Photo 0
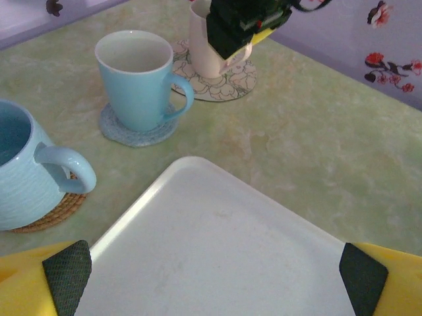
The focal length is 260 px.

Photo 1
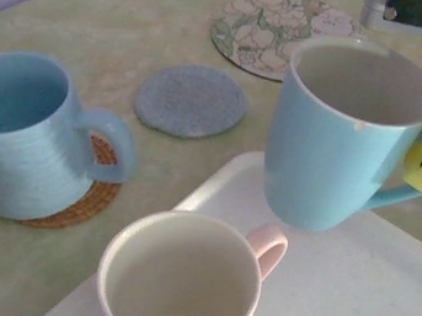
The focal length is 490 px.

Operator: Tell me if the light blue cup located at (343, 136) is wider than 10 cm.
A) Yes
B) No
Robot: B)
